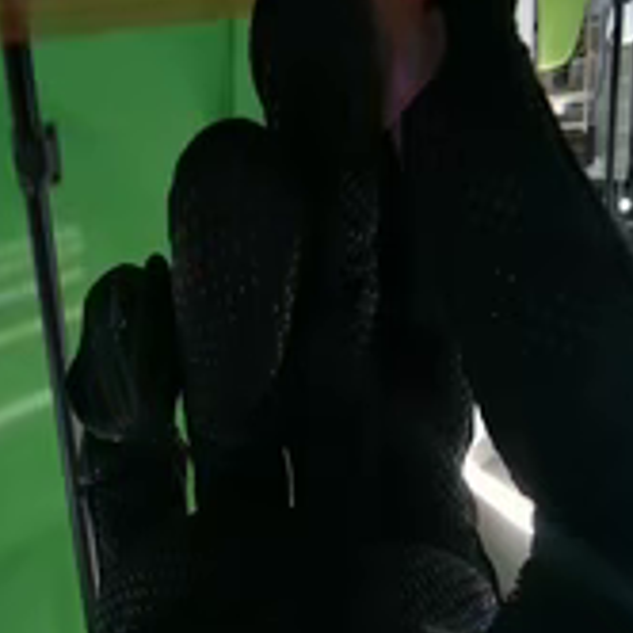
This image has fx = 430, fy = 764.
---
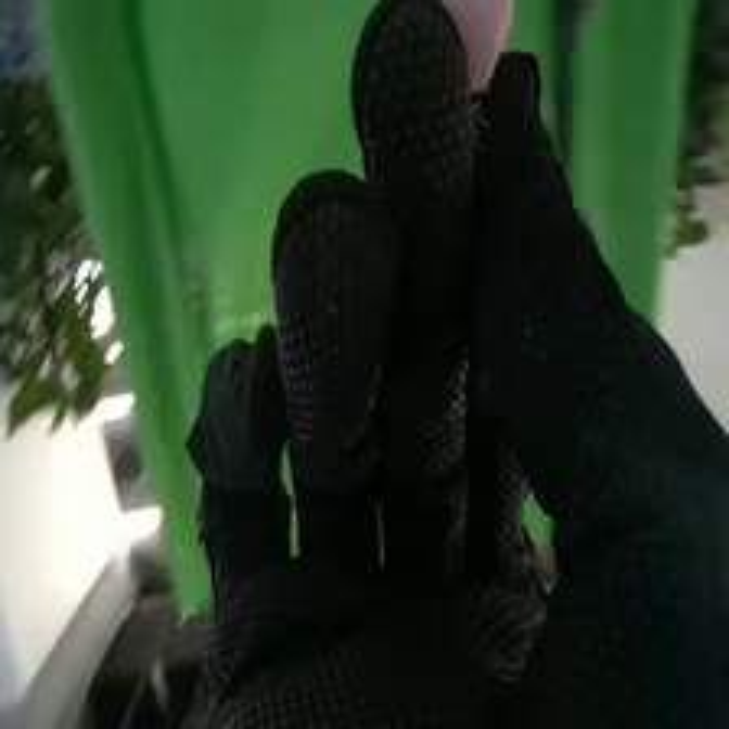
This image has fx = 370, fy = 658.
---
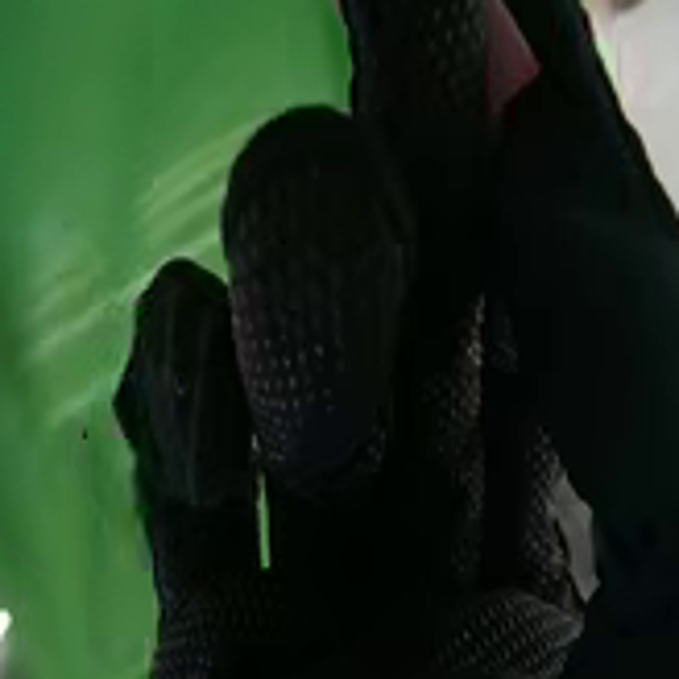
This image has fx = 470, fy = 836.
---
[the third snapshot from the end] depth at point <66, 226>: 1065 mm
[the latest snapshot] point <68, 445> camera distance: 1261 mm
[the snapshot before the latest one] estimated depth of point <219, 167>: 1169 mm
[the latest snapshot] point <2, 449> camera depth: 1217 mm
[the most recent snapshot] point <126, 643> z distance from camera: 1397 mm
